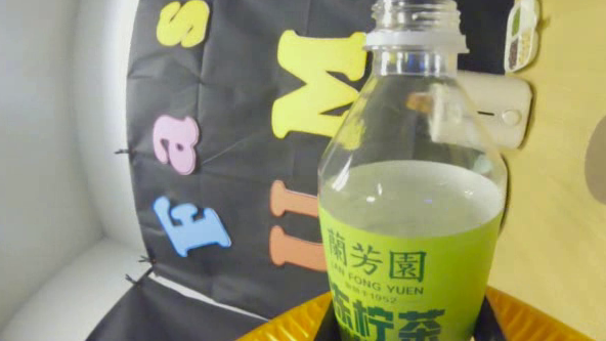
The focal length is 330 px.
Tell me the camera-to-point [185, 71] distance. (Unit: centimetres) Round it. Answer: 108 centimeters.
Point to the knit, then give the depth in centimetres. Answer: Can't see any knit.
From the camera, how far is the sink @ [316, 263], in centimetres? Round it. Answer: Not in view.
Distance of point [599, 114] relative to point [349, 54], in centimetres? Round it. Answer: 69 centimeters.
